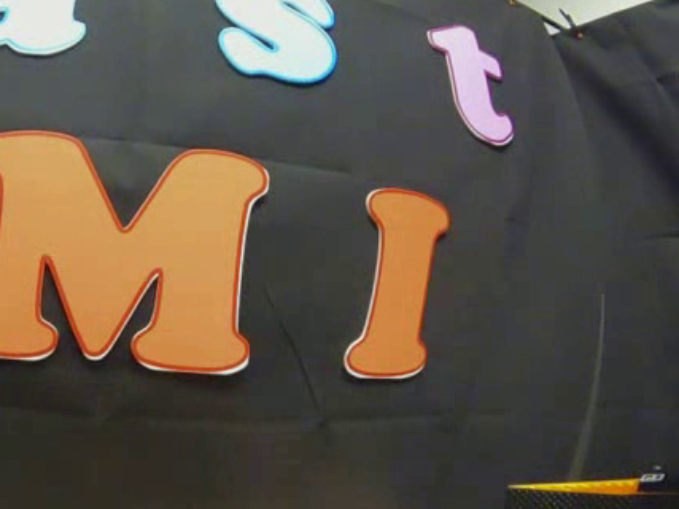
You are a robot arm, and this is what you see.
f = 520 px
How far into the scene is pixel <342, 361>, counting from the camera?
69.9 cm.
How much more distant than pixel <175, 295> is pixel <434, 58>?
27.0 cm.
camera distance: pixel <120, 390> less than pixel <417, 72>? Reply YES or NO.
YES.
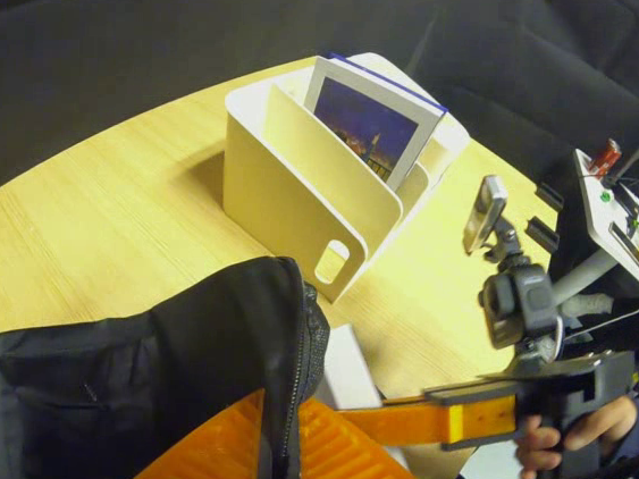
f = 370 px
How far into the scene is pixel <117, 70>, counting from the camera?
43.4 cm.
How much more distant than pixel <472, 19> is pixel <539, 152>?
25.2 cm.
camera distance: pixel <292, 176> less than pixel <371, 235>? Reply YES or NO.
YES.
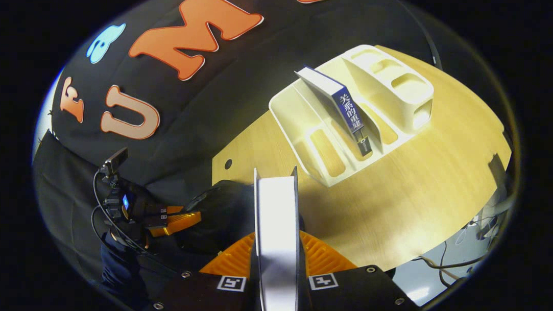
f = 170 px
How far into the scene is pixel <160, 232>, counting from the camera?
25.2 cm.
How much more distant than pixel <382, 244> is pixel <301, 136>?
24.4 cm.
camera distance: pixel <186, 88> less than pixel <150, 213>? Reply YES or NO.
NO.
